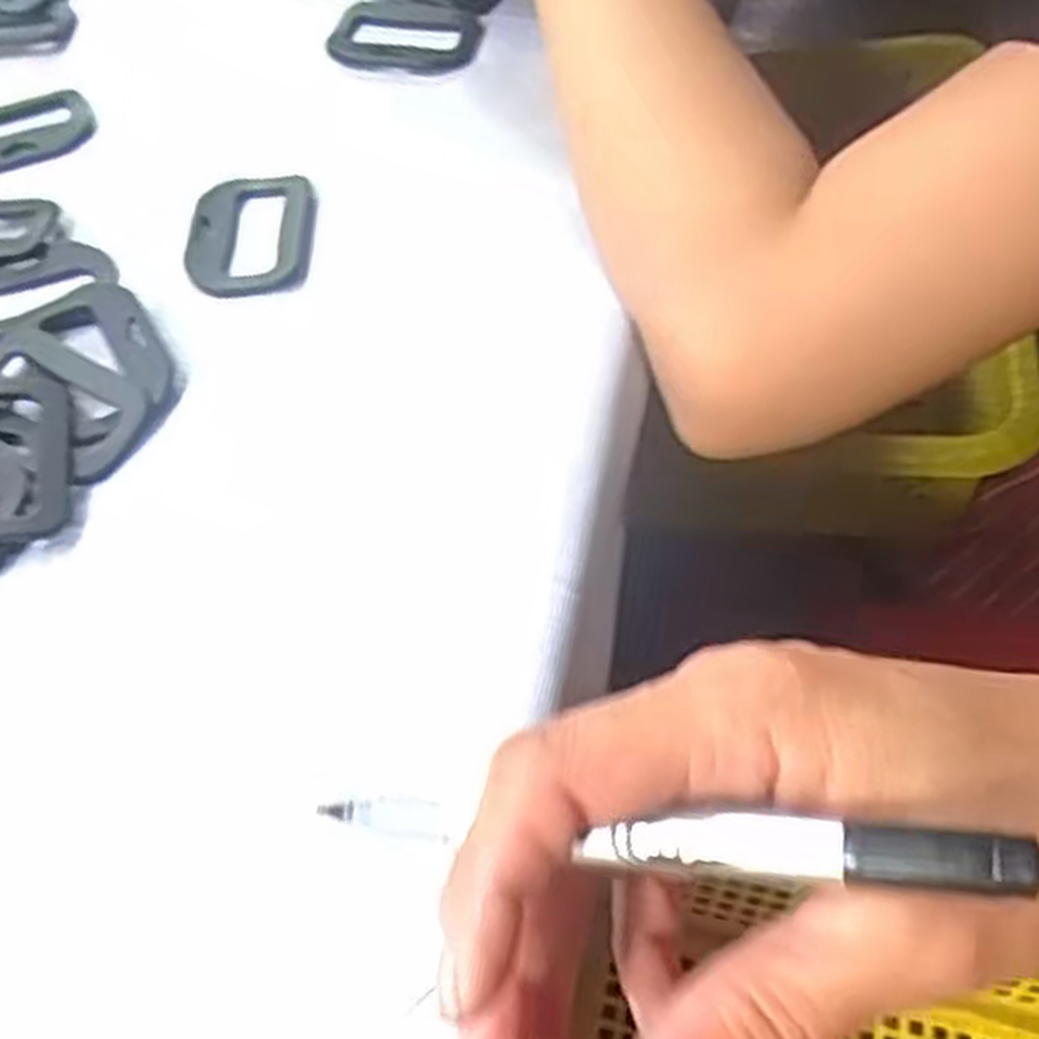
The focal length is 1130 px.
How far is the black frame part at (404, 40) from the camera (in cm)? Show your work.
Edge pixels: (332, 30), (481, 41)
True size ≈ 6.2 cm
Size in pixels = √((481 − 332)² + (41 − 30)²) = 149 px
Depth = focal length × true size ÷ size in pixels = 1130 × 6.2 ÷ 149 = 47.0 cm
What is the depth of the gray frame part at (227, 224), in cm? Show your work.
Edge pixels: (187, 236), (313, 236)
True size ≈ 4.4 cm
Size in pixels = 313 − 187 = 126 px
Depth = focal length × true size ÷ size in pixels = 1130 × 4.4 ÷ 126 = 39.5 cm
